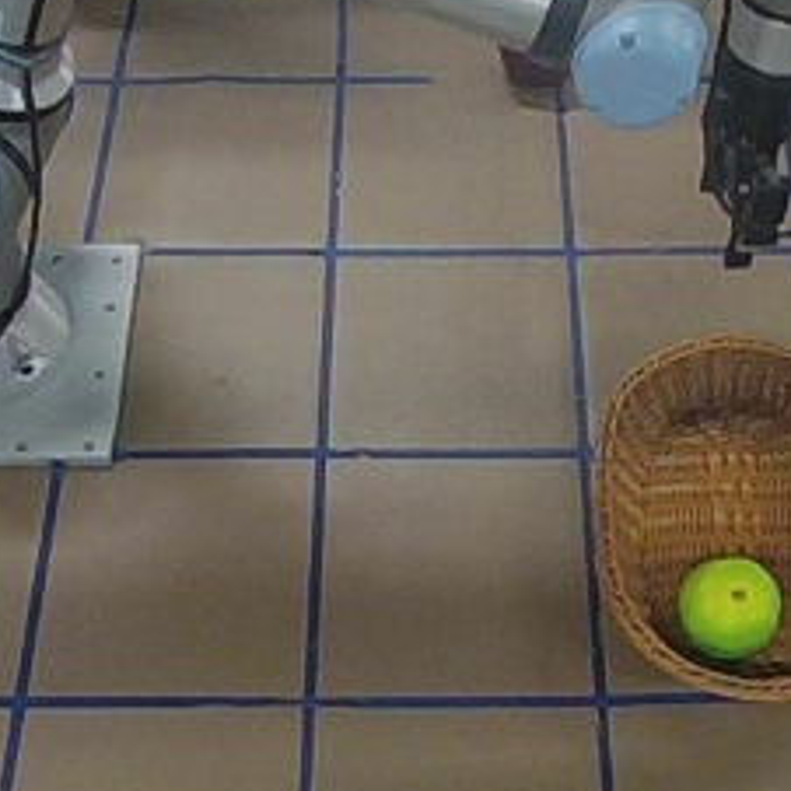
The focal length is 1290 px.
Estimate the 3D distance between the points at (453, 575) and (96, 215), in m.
0.552
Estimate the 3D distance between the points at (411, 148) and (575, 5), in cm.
62.2
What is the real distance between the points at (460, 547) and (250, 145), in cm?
53.4
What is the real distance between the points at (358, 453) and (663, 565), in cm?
29.4
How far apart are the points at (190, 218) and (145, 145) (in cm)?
11.9
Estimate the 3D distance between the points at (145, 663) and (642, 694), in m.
0.415
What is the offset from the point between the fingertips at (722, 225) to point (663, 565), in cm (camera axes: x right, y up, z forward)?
-4.4, -28.3, 3.2
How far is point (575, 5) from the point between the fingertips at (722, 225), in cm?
34.8
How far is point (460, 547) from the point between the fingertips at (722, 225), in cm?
35.1
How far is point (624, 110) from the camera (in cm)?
79.0
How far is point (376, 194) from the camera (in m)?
1.342
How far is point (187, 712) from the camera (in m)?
1.058
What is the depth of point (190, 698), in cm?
106.5
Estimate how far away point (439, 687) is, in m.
1.068
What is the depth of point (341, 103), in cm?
140.3
